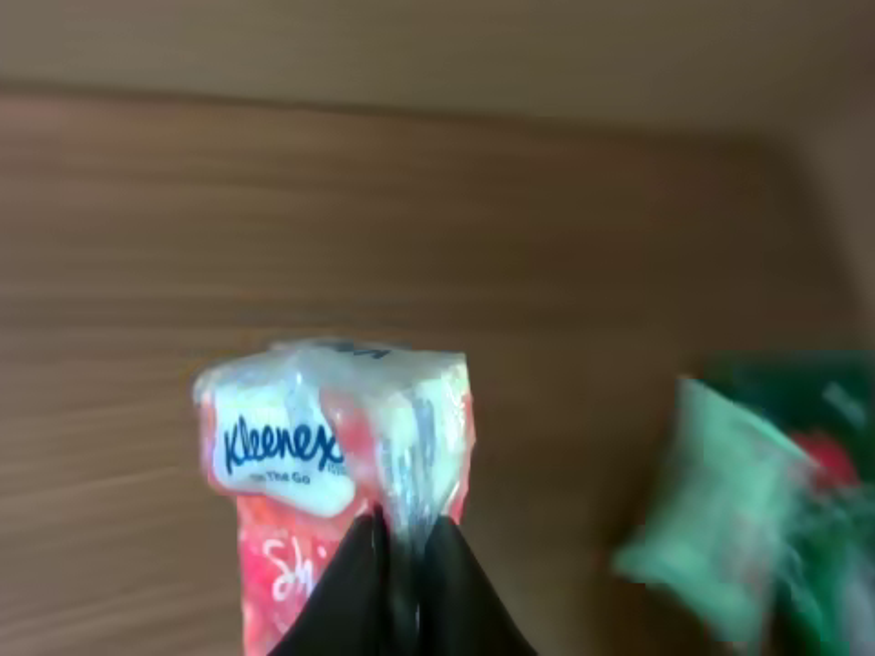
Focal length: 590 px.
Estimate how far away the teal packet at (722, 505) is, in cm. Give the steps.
Real size ≈ 11.9 cm
Edge pixels: (685, 606), (756, 414)
Size in pixels = √((756 − 685)² + (606 − 414)²) = 205 px
Depth = focal length × real size ÷ size in pixels = 590 × 11.9 ÷ 205 = 34.2 cm
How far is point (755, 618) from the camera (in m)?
0.32
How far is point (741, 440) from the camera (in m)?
0.34
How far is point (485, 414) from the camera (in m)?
0.31
